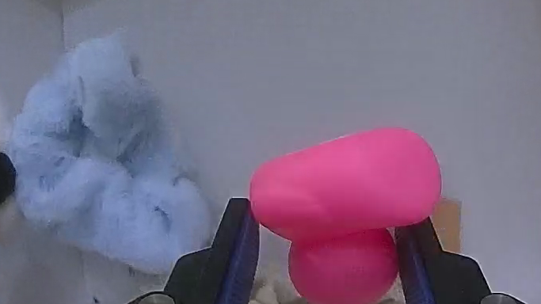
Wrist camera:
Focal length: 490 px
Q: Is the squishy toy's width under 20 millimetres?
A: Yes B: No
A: B
